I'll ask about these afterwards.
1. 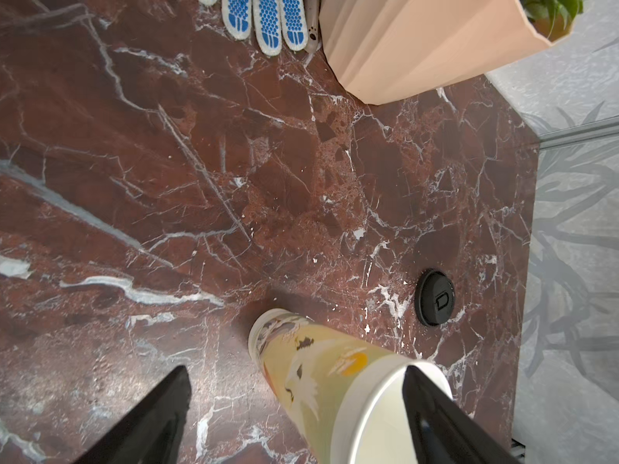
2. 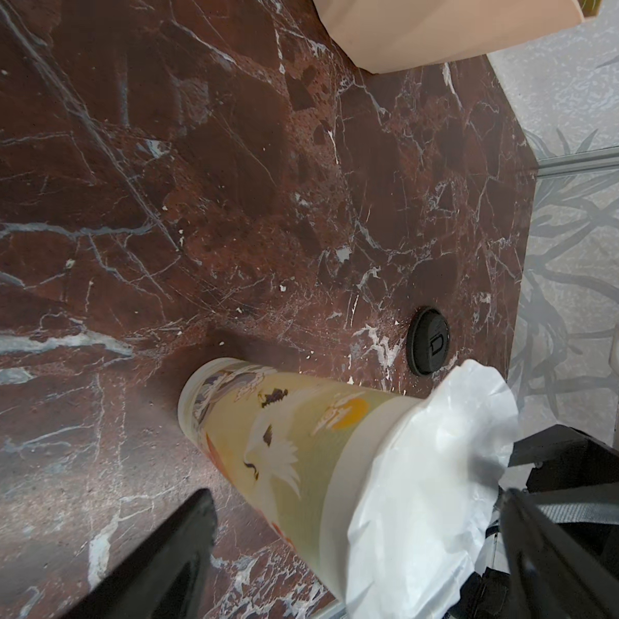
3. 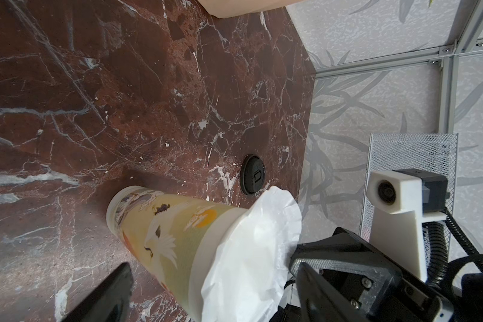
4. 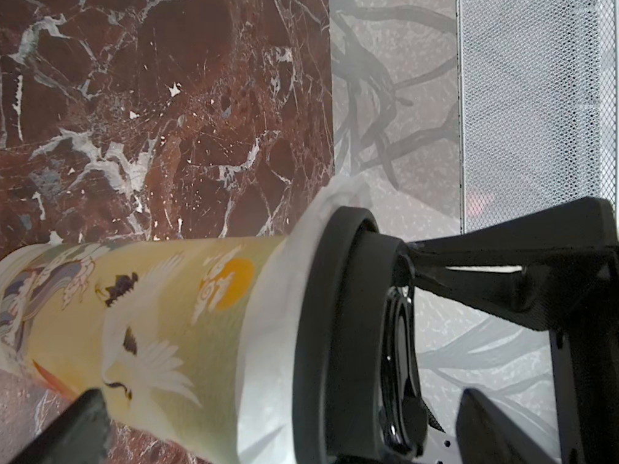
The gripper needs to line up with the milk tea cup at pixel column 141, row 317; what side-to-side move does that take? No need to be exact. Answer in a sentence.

To line the gripper up with the milk tea cup at pixel column 141, row 317, it needs to move 5 centimetres left.

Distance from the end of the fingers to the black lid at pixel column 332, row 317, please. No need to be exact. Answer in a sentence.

The black lid at pixel column 332, row 317 lies roughly 3 centimetres from the fingertips.

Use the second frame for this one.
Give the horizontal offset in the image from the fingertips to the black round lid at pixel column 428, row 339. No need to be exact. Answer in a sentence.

Seen from the wrist camera, the black round lid at pixel column 428, row 339 is offset from the fingertips by 9 centimetres right.

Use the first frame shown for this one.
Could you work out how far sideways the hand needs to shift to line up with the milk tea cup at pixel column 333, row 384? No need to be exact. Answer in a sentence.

The side-to-side move that centers the gripper on the milk tea cup at pixel column 333, row 384 is 2 centimetres right.

